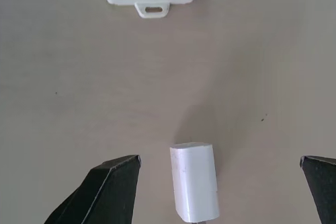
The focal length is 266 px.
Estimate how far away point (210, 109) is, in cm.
19.9
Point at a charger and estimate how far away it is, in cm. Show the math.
Position in the image: (194, 181)
Opposite edges: (174, 191), (217, 187)
Size in the image = √((217 − 174)² + (191 − 187)²) = 43 px
True size ≈ 2.7 cm
Depth = focal length × true size ÷ size in the image = 266 × 2.7 ÷ 43 = 16.7 cm
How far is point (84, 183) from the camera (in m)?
0.071
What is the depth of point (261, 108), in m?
0.209
